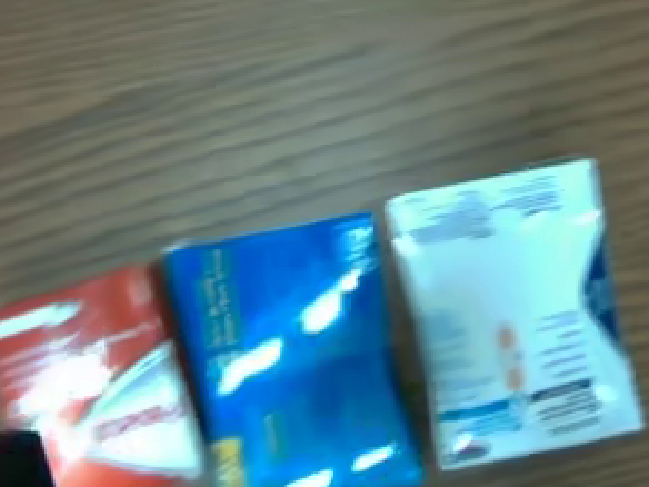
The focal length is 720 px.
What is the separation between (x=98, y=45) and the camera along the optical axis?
0.325 meters

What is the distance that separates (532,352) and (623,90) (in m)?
0.127

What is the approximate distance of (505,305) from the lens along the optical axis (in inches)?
10.92

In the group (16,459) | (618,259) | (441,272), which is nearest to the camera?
(16,459)

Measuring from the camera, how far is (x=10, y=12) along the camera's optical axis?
328mm

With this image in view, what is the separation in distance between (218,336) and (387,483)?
0.290 ft

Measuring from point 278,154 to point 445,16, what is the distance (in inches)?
3.81

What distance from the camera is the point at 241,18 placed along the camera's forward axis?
1.054 ft

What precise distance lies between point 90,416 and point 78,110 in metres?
0.132

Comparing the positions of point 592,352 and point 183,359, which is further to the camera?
point 183,359

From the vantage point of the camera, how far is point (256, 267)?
291 millimetres

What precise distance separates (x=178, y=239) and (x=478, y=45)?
158 mm

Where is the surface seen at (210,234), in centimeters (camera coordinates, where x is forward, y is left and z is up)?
(32.2, 4.9, 0.4)

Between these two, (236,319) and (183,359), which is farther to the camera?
(183,359)

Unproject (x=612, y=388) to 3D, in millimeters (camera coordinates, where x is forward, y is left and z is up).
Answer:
(277, -113, -57)

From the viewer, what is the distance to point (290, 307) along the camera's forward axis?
28.9 centimetres

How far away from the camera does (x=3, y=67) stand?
328mm

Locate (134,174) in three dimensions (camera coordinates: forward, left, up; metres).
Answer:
(0.324, 0.083, 0.031)

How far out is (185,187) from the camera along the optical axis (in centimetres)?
32.3

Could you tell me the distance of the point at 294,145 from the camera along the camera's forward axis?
1.049ft

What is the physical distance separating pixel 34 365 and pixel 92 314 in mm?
30

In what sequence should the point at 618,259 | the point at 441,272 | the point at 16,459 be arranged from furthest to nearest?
1. the point at 618,259
2. the point at 441,272
3. the point at 16,459

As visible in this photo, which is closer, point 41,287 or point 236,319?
point 236,319
